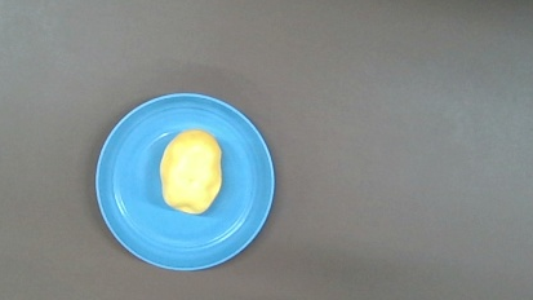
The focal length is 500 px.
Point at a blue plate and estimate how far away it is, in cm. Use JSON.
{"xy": [173, 239], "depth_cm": 57.9}
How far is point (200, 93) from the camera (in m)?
0.576
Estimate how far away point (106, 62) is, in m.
0.569
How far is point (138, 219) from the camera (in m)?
0.575
